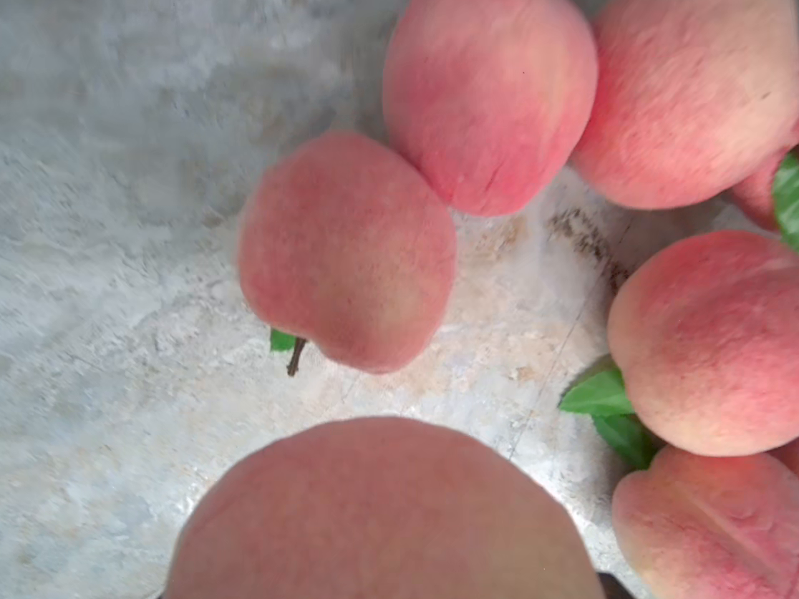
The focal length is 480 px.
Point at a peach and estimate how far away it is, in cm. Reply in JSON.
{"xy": [488, 80], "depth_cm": 14.5}
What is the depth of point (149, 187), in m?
0.206
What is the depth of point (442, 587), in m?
0.064
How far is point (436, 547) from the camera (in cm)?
6.7
